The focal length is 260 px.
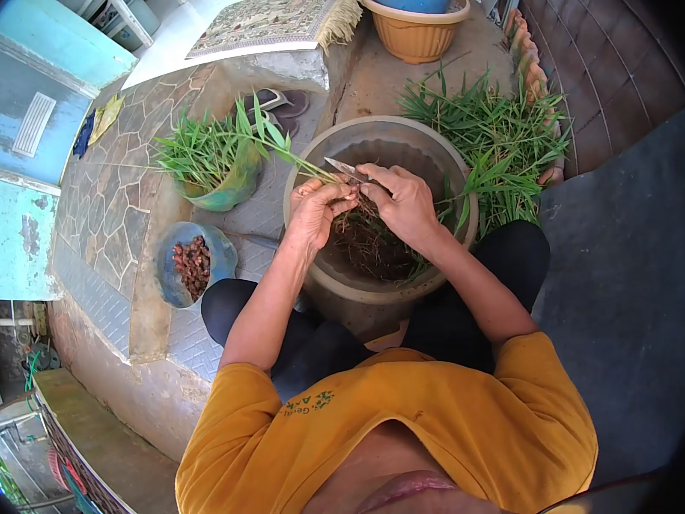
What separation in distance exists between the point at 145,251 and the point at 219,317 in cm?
44.9

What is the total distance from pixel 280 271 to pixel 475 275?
0.855 ft

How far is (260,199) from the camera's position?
0.724 m

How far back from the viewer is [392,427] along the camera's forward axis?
206 mm

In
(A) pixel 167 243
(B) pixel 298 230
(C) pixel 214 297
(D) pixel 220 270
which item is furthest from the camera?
(A) pixel 167 243

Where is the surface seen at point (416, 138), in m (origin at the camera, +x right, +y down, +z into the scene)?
(0.168, -0.260, 0.526)

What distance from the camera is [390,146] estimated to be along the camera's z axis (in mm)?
594

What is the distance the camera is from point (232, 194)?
2.063 feet

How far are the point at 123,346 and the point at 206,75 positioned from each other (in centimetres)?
90.7

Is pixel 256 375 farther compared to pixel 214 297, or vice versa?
pixel 214 297

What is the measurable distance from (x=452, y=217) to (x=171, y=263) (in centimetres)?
78.0

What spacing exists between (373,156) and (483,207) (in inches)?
14.28

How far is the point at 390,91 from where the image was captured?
79.0 centimetres

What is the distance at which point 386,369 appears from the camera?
27.9 centimetres

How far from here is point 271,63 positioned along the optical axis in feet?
2.013

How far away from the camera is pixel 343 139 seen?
0.558 m

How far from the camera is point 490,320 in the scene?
1.015 ft

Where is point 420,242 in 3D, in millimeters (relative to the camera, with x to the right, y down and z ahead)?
(101, -19, 330)

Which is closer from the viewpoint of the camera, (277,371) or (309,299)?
(277,371)

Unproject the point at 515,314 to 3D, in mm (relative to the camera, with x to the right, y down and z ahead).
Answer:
(240, 80, 300)

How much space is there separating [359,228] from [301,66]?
1.685 ft

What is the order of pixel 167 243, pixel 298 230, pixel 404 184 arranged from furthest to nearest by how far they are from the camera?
pixel 167 243
pixel 298 230
pixel 404 184

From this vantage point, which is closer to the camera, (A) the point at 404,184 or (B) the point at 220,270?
(A) the point at 404,184
